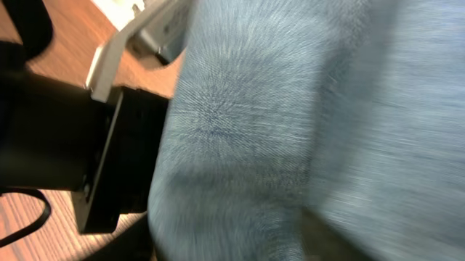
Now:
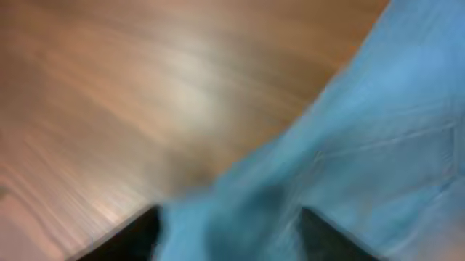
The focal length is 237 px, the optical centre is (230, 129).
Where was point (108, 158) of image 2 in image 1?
hidden
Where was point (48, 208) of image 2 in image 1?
[17, 203]
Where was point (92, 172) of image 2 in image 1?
hidden
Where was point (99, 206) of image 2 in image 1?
hidden
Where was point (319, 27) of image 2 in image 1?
out of view
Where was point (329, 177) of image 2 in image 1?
out of view
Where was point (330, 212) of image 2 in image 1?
out of view
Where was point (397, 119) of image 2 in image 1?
out of view
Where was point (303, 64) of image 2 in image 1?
out of view
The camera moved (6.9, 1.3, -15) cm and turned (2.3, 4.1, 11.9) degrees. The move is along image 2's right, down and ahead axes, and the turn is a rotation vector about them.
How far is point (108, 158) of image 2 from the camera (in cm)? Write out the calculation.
Same point in image 1: hidden, so can't triangulate
Depth by eye ~ 37.7 cm
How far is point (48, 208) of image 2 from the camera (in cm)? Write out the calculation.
Same point in image 1: (17, 203)
Lens distortion: small
With the camera's turn undone = (17, 203) rotated by (-2.3, -4.1, -11.9) degrees = (3, 267)
Disparity in y = 267 - 208 = 59 px
Pixels from centre = 267 - 129 = 138 px
Depth = (focal length * move down - pixels from centre * move ahead) / disparity = (237 * 1.3 - 138 * (-15)) / 59 = (308.1 - (-2070)) / 59 = 2378.1 / 59 = 40.3 cm
